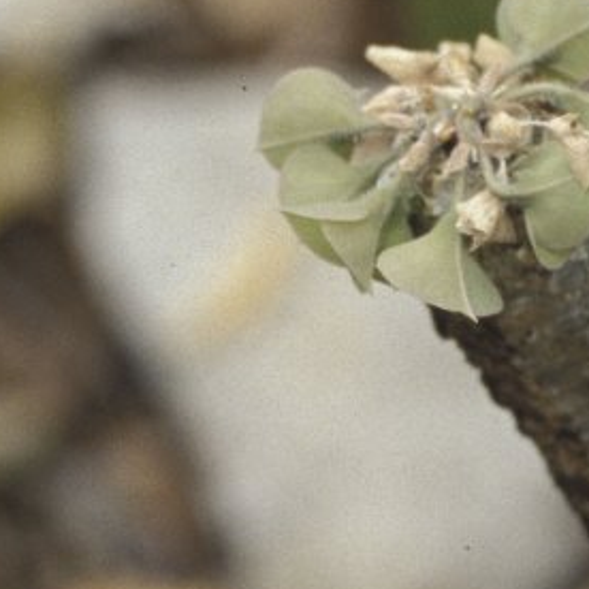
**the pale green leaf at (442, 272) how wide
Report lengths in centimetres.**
1.1 centimeters

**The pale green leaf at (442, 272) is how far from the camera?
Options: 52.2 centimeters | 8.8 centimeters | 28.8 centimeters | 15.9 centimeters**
28.8 centimeters

